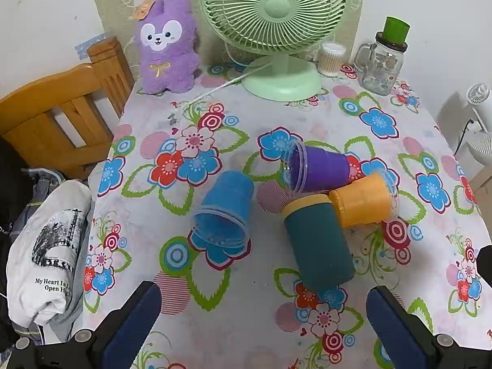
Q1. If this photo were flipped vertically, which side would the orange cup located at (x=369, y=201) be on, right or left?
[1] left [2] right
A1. [2] right

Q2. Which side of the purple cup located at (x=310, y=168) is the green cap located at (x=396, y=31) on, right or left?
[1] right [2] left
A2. [1] right

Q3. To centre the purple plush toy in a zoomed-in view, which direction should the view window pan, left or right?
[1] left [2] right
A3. [1] left

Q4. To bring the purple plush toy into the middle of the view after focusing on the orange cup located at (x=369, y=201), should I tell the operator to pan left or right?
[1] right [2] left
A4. [2] left

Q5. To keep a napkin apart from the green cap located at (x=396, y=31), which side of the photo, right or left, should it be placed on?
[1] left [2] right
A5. [1] left

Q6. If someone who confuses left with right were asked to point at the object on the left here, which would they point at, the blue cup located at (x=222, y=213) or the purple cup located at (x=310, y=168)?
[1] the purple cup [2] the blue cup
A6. [1] the purple cup

